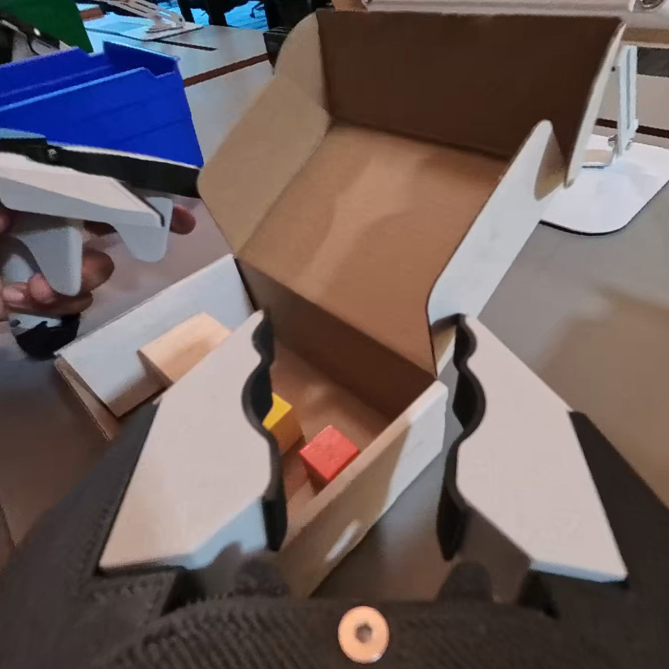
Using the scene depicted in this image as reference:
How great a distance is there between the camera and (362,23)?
198mm

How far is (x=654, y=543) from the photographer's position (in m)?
0.059

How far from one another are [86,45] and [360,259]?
49.28 inches

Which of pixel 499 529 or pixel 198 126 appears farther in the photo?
pixel 198 126

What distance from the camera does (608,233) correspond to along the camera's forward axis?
295mm

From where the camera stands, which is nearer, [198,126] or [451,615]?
[451,615]

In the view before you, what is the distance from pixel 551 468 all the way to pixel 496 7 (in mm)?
284

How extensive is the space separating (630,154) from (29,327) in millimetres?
491

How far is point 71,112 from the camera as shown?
38.6 centimetres

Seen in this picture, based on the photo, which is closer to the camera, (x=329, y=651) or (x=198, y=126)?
(x=329, y=651)

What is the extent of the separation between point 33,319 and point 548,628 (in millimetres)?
299

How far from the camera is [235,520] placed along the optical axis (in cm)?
6.7

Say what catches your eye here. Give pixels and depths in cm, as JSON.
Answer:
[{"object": "yellow cube", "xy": [281, 421], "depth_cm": 19.6}, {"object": "wooden cube", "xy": [183, 344], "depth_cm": 22.1}, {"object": "white stand", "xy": [620, 186], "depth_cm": 33.1}, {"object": "red cube", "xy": [329, 450], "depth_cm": 18.4}, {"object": "blue bin", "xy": [87, 106], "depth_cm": 39.1}]

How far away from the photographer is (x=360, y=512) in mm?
156

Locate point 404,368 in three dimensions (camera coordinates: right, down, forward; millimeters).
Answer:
(30, 15, 171)

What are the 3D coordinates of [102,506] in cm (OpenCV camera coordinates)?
(-3.8, 2.9, 7.1)

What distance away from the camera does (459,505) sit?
0.069 m

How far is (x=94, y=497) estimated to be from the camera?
73 millimetres
